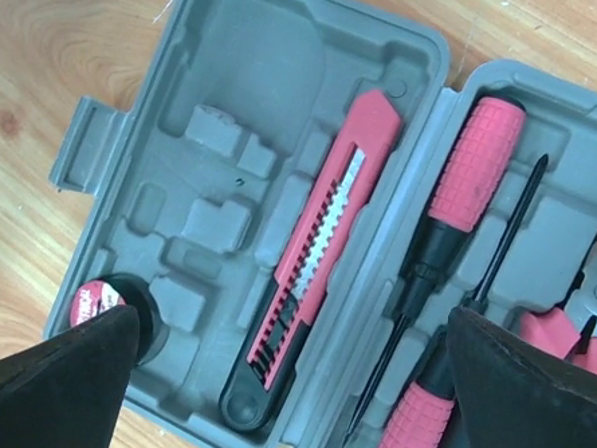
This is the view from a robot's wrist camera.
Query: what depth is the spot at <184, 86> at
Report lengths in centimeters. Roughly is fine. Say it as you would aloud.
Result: Twenty-five centimetres.
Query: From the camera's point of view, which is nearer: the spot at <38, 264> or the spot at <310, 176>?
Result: The spot at <310, 176>.
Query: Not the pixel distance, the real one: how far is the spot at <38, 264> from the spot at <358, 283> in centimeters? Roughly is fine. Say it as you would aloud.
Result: Seventeen centimetres.
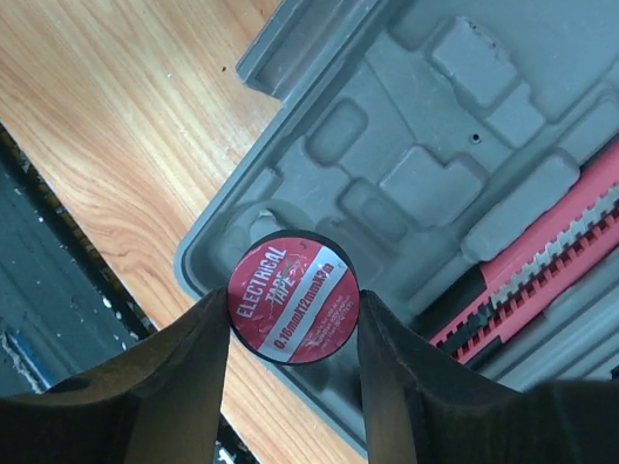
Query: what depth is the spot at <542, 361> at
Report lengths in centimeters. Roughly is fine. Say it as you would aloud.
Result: Fifteen centimetres.
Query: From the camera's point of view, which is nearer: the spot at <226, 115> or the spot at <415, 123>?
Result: The spot at <415, 123>.
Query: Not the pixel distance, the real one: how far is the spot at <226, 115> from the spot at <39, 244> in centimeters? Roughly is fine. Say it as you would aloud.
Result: Twelve centimetres.
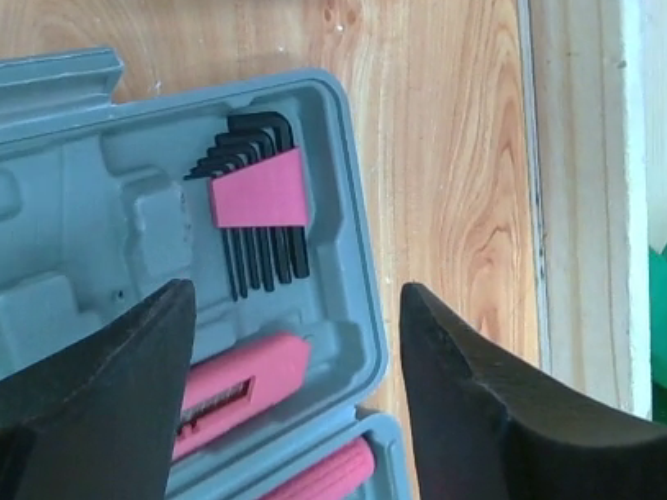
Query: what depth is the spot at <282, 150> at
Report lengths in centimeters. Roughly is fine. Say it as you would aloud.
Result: Twenty-two centimetres.
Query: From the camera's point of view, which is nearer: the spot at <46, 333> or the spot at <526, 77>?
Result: The spot at <46, 333>.
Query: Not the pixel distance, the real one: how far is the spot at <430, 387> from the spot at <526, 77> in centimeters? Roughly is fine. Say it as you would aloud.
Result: Twenty-four centimetres.
